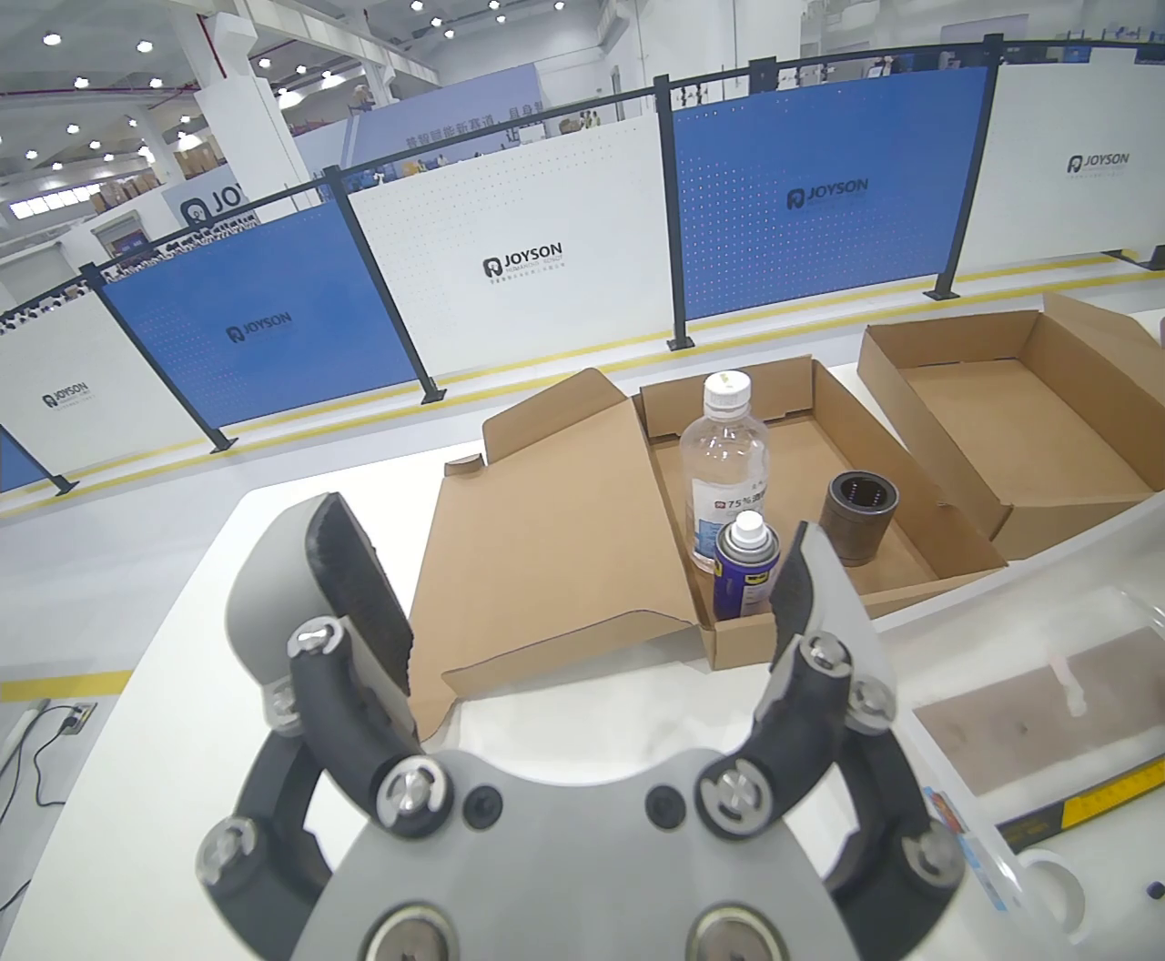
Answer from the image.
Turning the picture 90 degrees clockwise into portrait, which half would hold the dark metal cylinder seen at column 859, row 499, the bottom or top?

Bottom.

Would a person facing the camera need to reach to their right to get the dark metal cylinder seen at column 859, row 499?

No.

